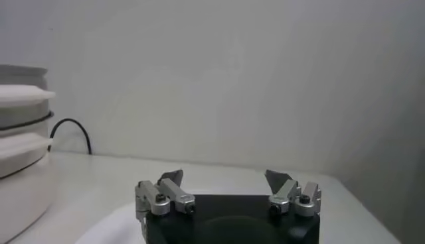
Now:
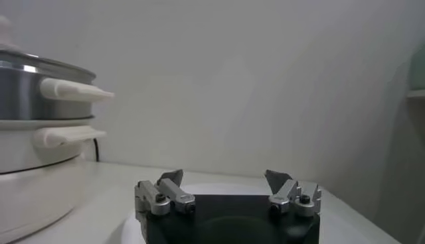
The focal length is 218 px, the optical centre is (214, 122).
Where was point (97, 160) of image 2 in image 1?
[90, 153]
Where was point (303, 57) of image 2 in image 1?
[314, 21]
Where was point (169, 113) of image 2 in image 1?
[157, 100]
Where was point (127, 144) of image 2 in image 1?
[117, 135]
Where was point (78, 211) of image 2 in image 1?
[40, 226]
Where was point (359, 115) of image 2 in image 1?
[388, 92]
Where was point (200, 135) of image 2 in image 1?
[193, 123]
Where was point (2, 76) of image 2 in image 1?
out of view
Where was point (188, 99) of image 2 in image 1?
[177, 82]
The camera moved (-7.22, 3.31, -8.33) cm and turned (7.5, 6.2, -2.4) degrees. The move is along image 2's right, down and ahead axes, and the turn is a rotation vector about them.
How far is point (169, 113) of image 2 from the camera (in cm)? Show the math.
Same point in image 1: (157, 100)
Lens distortion: small
Without the rotation = (157, 100) rotated by (-7.5, -6.2, 2.4) degrees = (132, 125)
Shift in x = 132 - 169 = -37 px
Pixels from centre = 132 - 214 = -82 px
Depth = (focal length * move right - pixels from centre * move ahead) / shift = (218 * (-7.22) - (-82) * (-8.33)) / (-37) = (-1573.96 - 683.06) / (-37) = -2257.02 / (-37) = 61.0 cm
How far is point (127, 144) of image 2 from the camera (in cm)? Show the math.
Same point in image 1: (117, 135)
Lens distortion: small
Without the rotation = (117, 135) rotated by (-7.5, -6.2, 2.4) degrees = (84, 161)
Shift in x = 84 - 127 = -43 px
Pixels from centre = 84 - 214 = -130 px
Depth = (focal length * move right - pixels from centre * move ahead) / shift = (218 * (-7.22) - (-130) * (-8.33)) / (-43) = (-1573.96 - 1082.9) / (-43) = -2656.86 / (-43) = 61.8 cm
